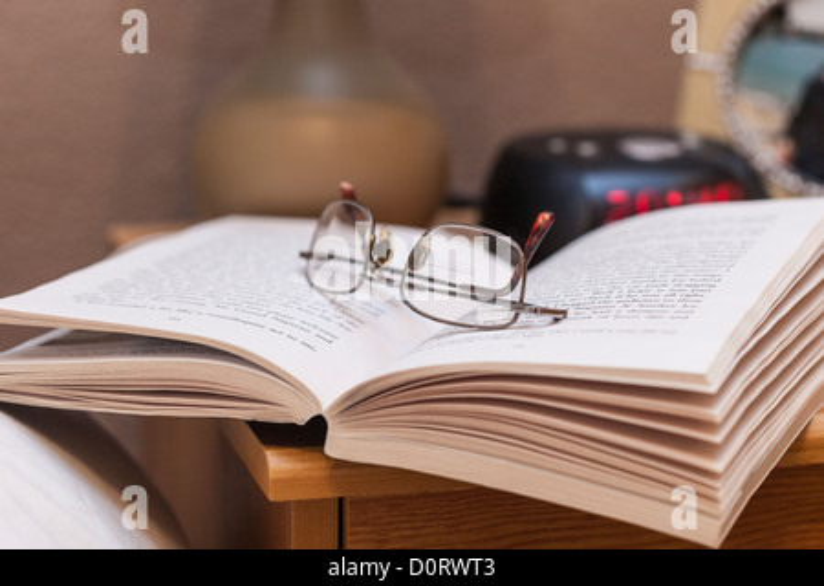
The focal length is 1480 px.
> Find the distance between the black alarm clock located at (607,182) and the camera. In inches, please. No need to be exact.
Somewhere near 36 in.
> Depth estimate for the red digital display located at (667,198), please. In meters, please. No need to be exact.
0.91 m from the camera.
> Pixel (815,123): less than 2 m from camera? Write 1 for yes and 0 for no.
1
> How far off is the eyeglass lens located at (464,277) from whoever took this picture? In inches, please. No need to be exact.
Estimated at 28 in.
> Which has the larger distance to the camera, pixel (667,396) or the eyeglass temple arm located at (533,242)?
The eyeglass temple arm located at (533,242) is further.
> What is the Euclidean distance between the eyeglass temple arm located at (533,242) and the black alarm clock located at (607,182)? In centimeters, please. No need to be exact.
The distance is about 23 cm.
